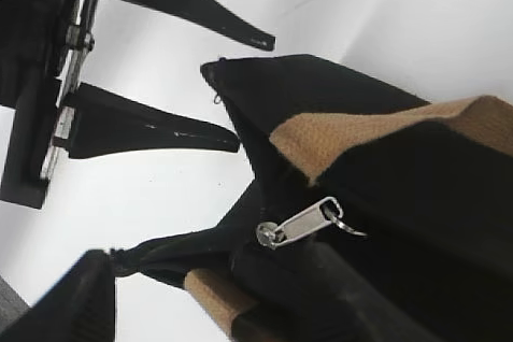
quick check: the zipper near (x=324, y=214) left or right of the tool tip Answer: right
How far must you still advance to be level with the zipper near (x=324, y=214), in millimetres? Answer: 64
